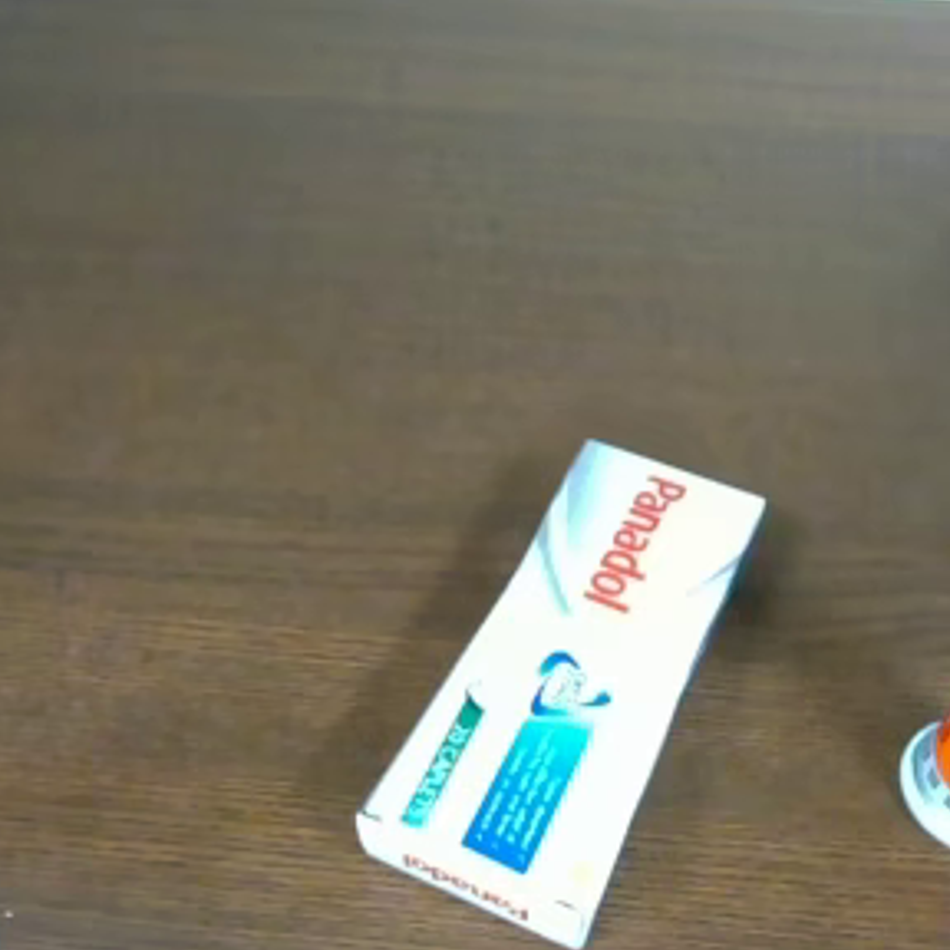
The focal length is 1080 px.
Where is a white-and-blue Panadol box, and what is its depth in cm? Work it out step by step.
Position in the image: (496, 813)
Edges: (472, 642), (667, 723)
Apparent span = √((667 − 472)² + (723 − 642)²) = 211 px
Actual span ≈ 4.6 cm
Distance = focal length × actual span ÷ apparent span = 1080 × 4.6 ÷ 211 = 23.5 cm
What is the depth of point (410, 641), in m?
0.28
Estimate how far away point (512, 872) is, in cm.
20.7
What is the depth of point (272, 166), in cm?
42.8
